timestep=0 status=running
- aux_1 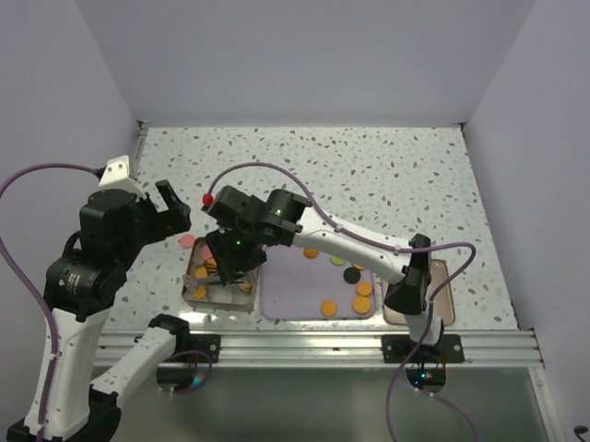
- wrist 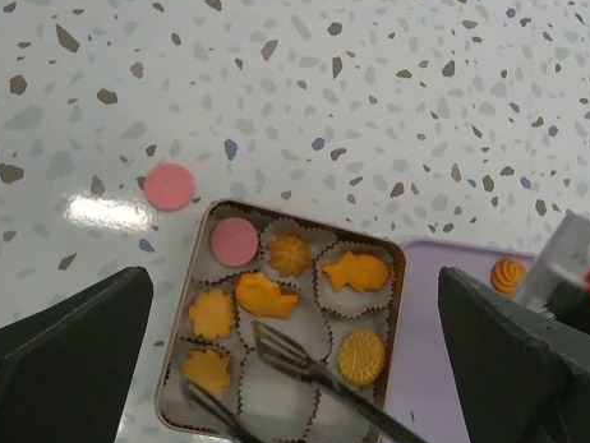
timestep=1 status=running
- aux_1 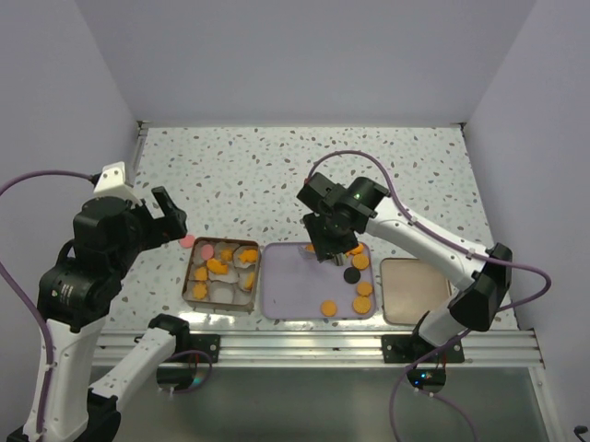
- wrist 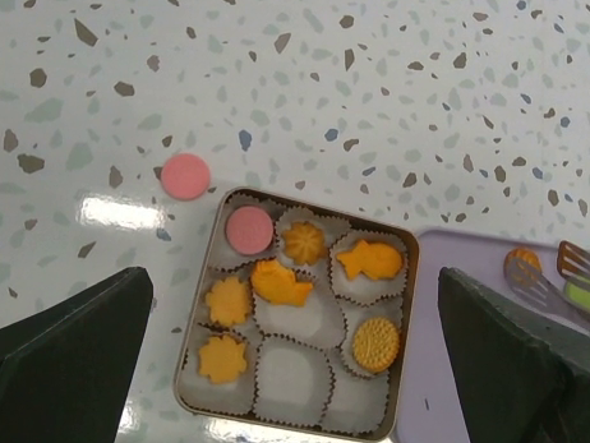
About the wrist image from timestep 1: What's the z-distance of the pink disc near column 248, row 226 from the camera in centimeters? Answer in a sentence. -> The estimated depth of the pink disc near column 248, row 226 from the camera is 45.3 centimeters.
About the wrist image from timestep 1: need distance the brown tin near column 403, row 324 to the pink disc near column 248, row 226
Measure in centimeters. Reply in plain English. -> Straight-line distance, the brown tin near column 403, row 324 to the pink disc near column 248, row 226: 16.6 centimeters.
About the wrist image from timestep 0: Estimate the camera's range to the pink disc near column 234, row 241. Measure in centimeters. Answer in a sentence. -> The distance from the camera to the pink disc near column 234, row 241 is 44.7 centimeters.
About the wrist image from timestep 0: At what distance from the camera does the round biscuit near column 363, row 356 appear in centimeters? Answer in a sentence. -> Relative to the camera, the round biscuit near column 363, row 356 sits at a depth of 44.4 centimeters.
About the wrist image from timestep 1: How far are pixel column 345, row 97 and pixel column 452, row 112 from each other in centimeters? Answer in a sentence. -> The 3D distance between pixel column 345, row 97 and pixel column 452, row 112 comes to 12.6 centimeters.
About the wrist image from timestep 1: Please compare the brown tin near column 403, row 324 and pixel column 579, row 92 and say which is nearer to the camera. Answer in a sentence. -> When the brown tin near column 403, row 324 and pixel column 579, row 92 are compared by distance to the camera, the closer is the brown tin near column 403, row 324.
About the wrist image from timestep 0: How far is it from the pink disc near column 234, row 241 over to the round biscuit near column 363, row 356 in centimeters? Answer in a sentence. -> The 3D distance between the pink disc near column 234, row 241 and the round biscuit near column 363, row 356 comes to 15.3 centimeters.
